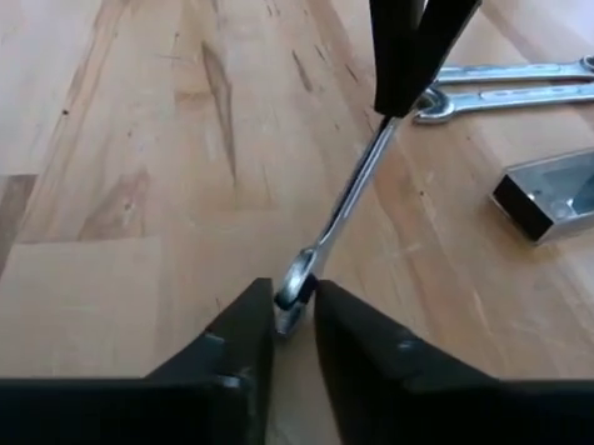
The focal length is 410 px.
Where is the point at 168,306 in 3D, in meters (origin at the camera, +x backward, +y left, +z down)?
(-0.112, 0.037, 0.024)

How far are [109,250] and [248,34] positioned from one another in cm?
14.8

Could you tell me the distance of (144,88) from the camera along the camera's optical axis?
0.177 metres

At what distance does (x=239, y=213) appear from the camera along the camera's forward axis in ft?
0.446

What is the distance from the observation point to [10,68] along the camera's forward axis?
179 millimetres

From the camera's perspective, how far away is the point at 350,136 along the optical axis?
167 mm

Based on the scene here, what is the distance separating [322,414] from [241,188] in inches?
3.09

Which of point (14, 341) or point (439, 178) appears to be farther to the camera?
point (439, 178)

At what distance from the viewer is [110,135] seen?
0.509 feet

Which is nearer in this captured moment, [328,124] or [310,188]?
[310,188]

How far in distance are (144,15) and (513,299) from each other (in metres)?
0.226

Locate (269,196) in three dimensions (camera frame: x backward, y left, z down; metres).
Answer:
(-0.142, 0.010, -0.009)

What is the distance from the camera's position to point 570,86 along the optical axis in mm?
199

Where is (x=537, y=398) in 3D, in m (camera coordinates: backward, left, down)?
(-0.036, -0.020, 0.015)

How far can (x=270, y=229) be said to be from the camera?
0.133 metres

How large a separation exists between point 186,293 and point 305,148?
7.6 cm

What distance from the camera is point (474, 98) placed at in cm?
18.8

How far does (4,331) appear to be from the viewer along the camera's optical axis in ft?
0.333

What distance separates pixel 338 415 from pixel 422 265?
58mm

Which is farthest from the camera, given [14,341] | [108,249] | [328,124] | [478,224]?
[328,124]

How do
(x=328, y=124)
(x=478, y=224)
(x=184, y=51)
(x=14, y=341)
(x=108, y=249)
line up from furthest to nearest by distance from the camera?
(x=184, y=51), (x=328, y=124), (x=478, y=224), (x=108, y=249), (x=14, y=341)

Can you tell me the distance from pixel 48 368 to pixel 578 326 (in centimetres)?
14.5

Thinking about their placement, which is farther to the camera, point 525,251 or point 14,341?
point 525,251
